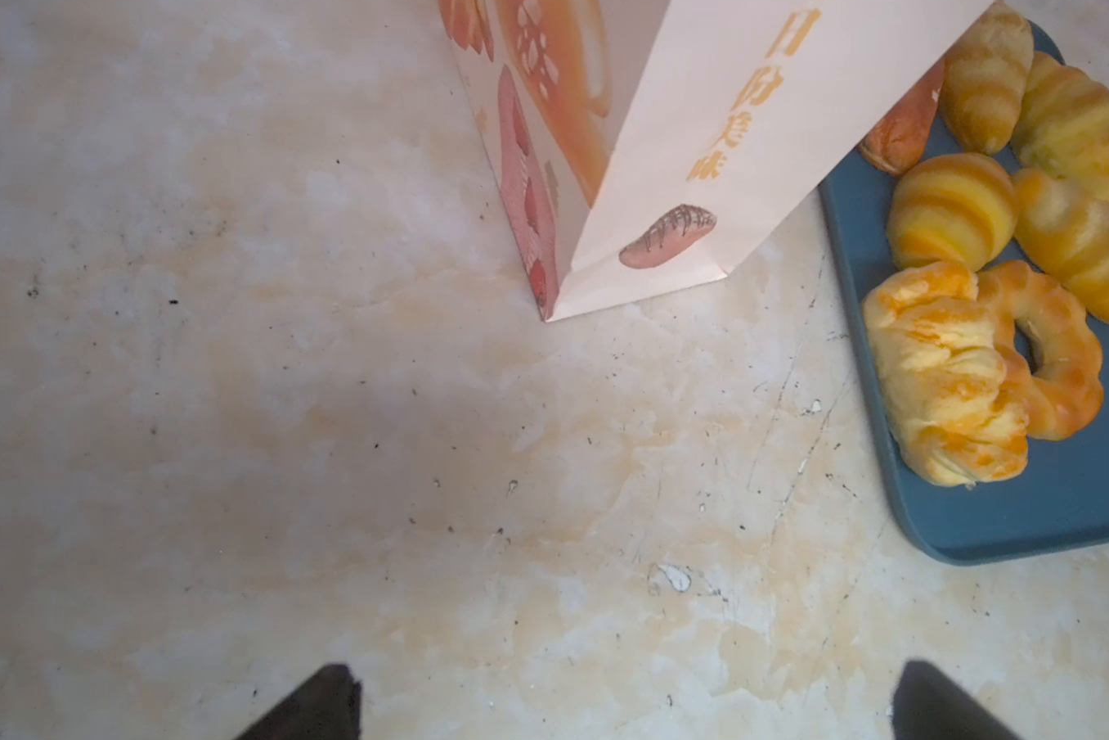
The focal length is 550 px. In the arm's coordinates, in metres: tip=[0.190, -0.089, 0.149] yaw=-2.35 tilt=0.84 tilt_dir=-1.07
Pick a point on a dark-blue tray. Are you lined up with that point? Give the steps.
Dark-blue tray: at (1060, 493)
Going straight down, the gripper lands at: (511, 633)
Gap right in the image: about 0.325 m
Gap up in the image: about 0.067 m
Image right, in the arm's axes = (cos(yaw), sin(yaw)) = (cos(-2.35), sin(-2.35)) = (-0.703, -0.711)
Image up, in the arm's axes = (-sin(yaw), cos(yaw)) = (0.711, -0.703)
Move = gap right * image right + gap up * image up = 0.325 * (-0.703, -0.711) + 0.067 * (0.711, -0.703) = (-0.181, -0.278) m
Target = tip + move = (0.190, -0.089) + (-0.181, -0.278) = (0.009, -0.367) m
Length of the move = sqrt((-0.181)^2 + (-0.278)^2) = 0.332 m
Lined up (within 0.02 m)? 0.332 >= 0.02, so no
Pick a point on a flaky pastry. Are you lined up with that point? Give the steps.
Flaky pastry: at (941, 372)
Going straight down, the gripper lands at: (511, 633)
Gap right in the image: about 0.202 m
Gap up in the image: about 0.113 m
Image right, in the arm's axes = (cos(yaw), sin(yaw)) = (cos(-2.35), sin(-2.35)) = (-0.703, -0.711)
Image up, in the arm's axes = (-sin(yaw), cos(yaw)) = (0.711, -0.703)
Move = gap right * image right + gap up * image up = 0.202 * (-0.703, -0.711) + 0.113 * (0.711, -0.703) = (-0.062, -0.223) m
Target = tip + move = (0.190, -0.089) + (-0.062, -0.223) = (0.128, -0.312) m
Length of the move = sqrt((-0.062)^2 + (-0.223)^2) = 0.231 m
Lined up (within 0.02 m)? 0.231 >= 0.02, so no
